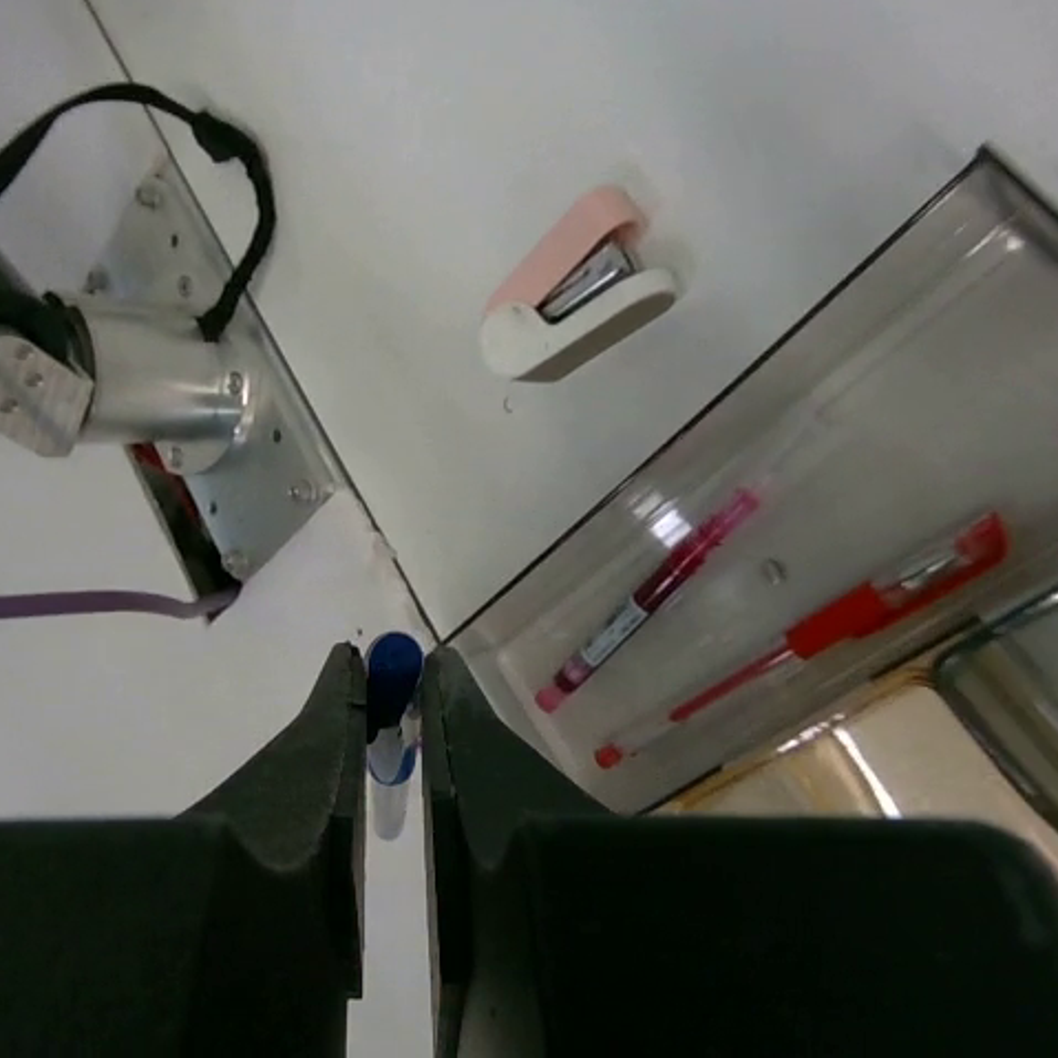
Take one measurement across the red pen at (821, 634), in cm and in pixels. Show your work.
Physical size ≈ 14.9 cm
Endpoints: (598, 759), (1005, 533)
Size in pixels = √((1005 − 598)² + (759 − 533)²) = 466 px
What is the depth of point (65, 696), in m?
0.564
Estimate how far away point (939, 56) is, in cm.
23.0
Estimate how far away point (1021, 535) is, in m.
0.229
